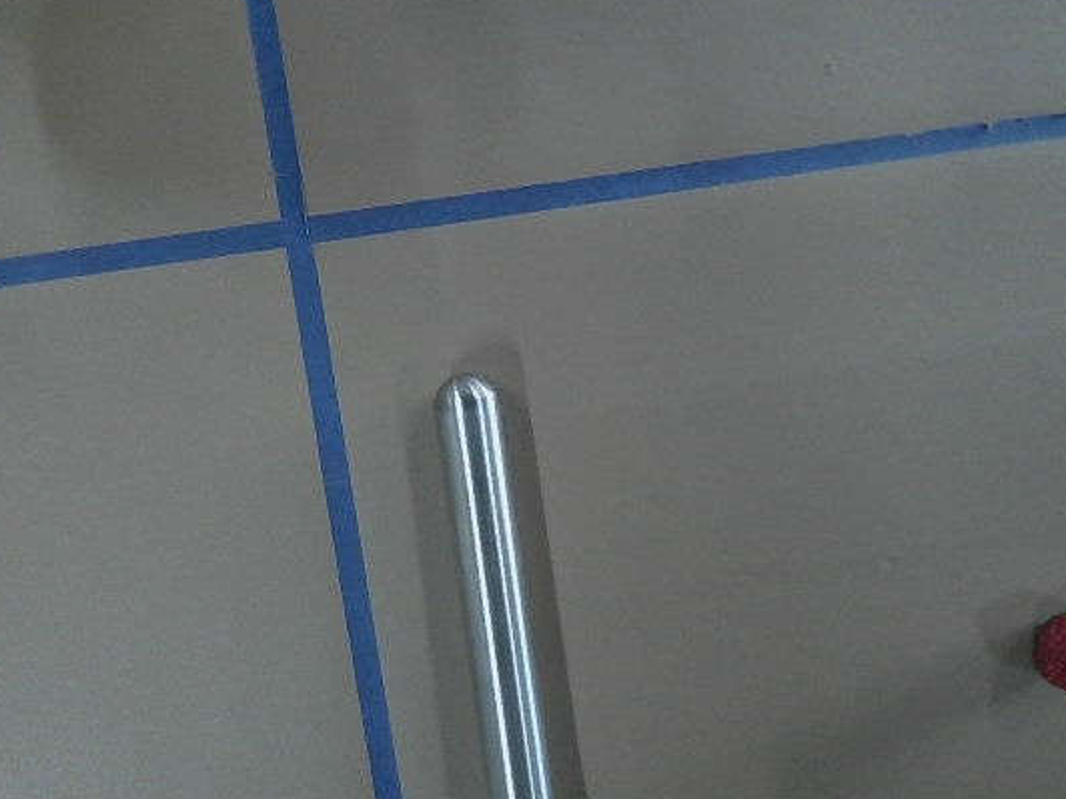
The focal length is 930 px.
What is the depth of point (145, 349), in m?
0.332
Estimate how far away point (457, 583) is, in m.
0.347
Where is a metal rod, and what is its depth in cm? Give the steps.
Pixel: (471, 423)
Opposite edges: (467, 611), (526, 602)
Apparent size = sqrt((526 - 467)^2 + (611 - 602)^2) = 60 px
Real size ≈ 2.2 cm
Depth = focal length * real size / apparent size = 930 * 2.2 / 60 = 34.1 cm
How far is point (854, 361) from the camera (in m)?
0.357
